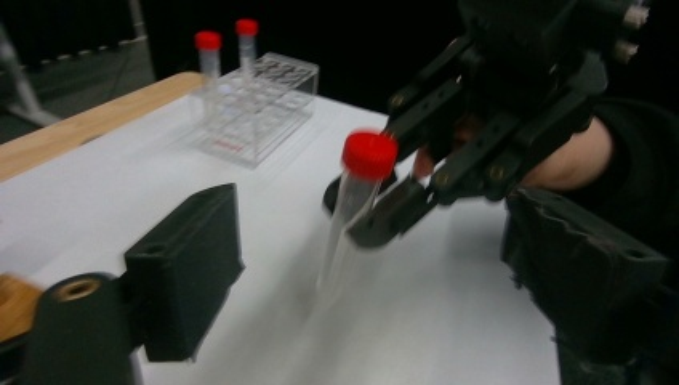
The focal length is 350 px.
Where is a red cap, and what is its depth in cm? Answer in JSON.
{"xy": [370, 148], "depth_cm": 13.4}
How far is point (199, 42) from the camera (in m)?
0.337
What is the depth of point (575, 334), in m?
0.070
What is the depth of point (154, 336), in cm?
7.6
